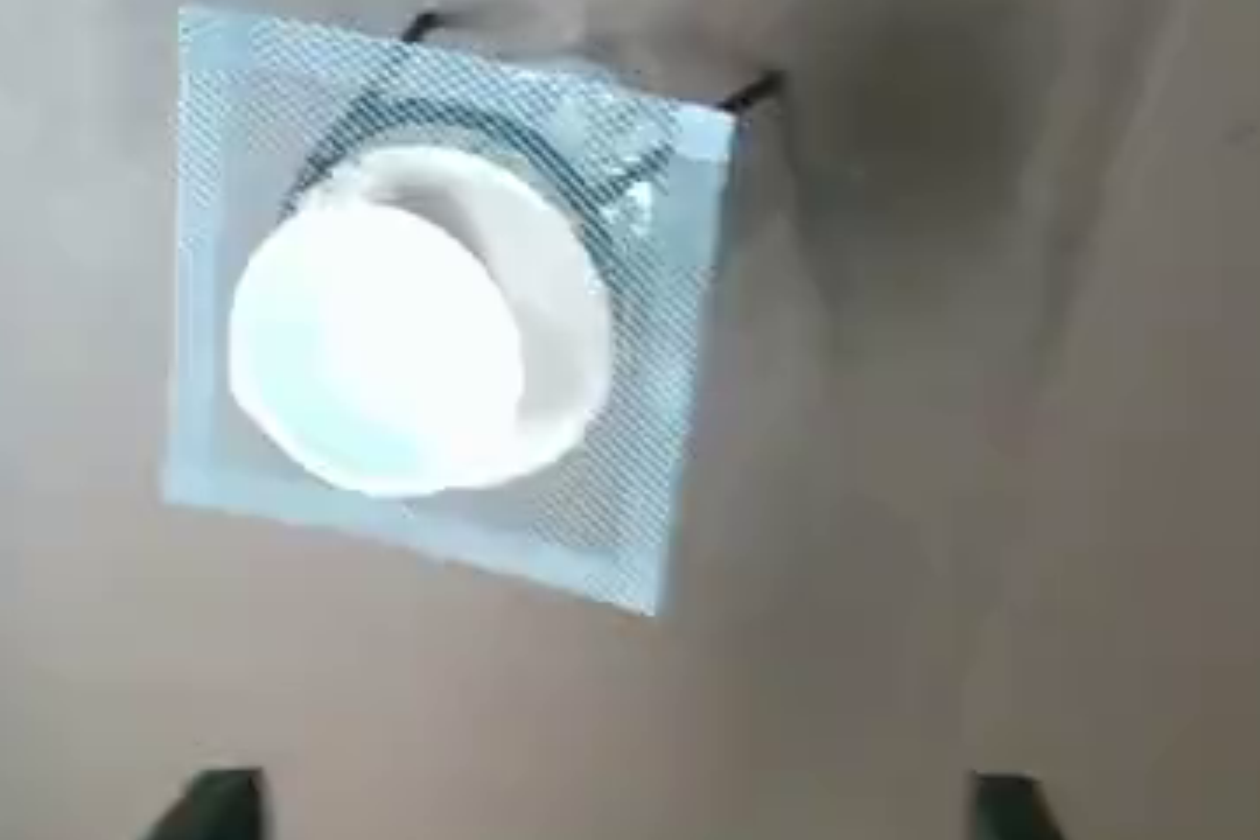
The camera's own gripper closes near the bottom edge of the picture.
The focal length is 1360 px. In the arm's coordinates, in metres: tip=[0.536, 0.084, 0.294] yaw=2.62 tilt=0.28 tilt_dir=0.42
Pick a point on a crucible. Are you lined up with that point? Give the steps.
Crucible: pixel (421, 341)
Where the gripper would land: (826, 200)
Offset right in the image ≈ -0.080 m
Offset up in the image ≈ -0.001 m
Image right, in the arm's axes = (cos(yaw), sin(yaw)) = (cos(2.62), sin(2.62)) = (-0.867, 0.498)
Image up, in the arm's axes = (-sin(yaw), cos(yaw)) = (-0.498, -0.867)
Move = offset right × image right + offset up × image up = -0.080 × (-0.867, 0.498) + (-0.001) × (-0.498, -0.867) = (0.070, -0.039) m
New position = tip + move = (0.536, 0.084) + (0.070, -0.039) = (0.606, 0.045) m
Distance to move = √(0.070² + (-0.039)²) = 0.080 m
Lined up (within 0.02 m)? 0.080 ≥ 0.02, so no
